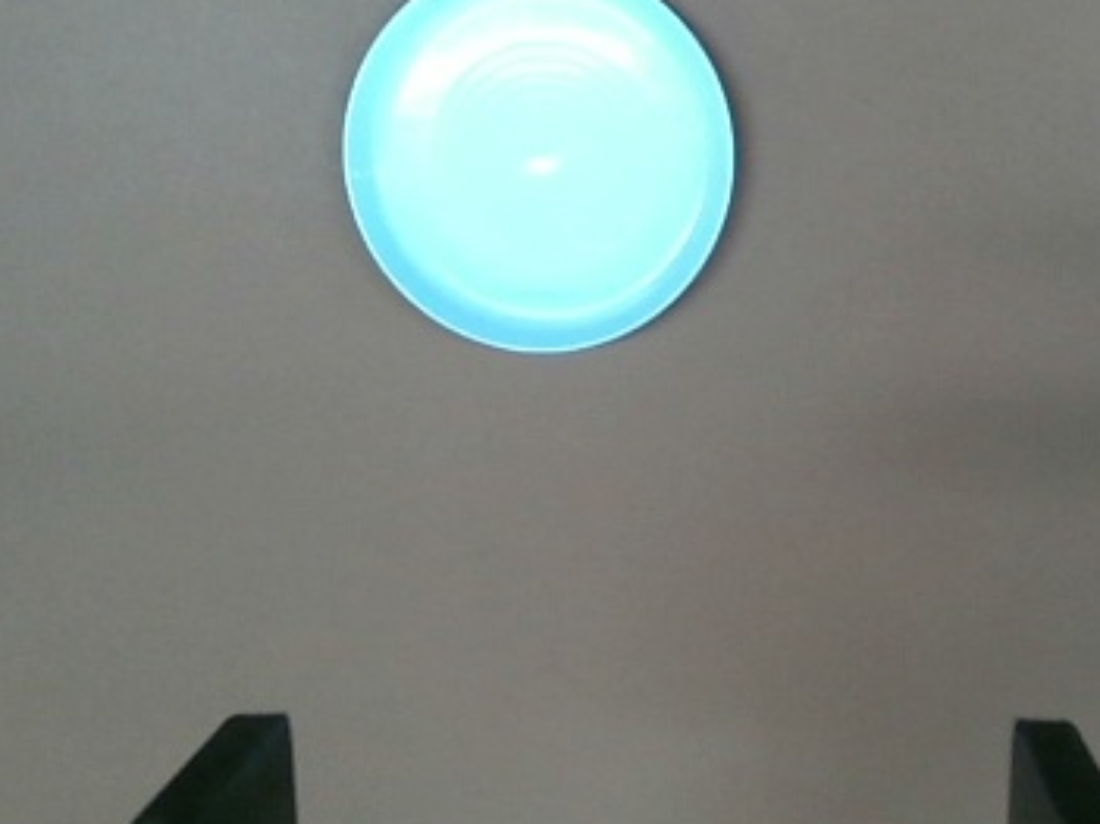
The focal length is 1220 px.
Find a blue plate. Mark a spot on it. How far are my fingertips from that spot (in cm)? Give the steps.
Where the fingertips would meet: at (651, 789), depth: about 16.4 cm
Blue plate: at (540, 120), depth: about 58.0 cm
Ahead = object depth - fingertip depth = 58.0 - 16.4 = 41.6 cm
Right of the fingertips: about -7.9 cm
Down from the fingertips: about -16.2 cm
Total distance = sqrt(ahead^2 + right^2 + down^2) = sqrt(41.6^2 + (-7.9)^2 + (-16.2)^2) = 45.3 cm
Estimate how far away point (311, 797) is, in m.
0.656
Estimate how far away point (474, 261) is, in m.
0.592
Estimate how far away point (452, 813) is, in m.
0.653
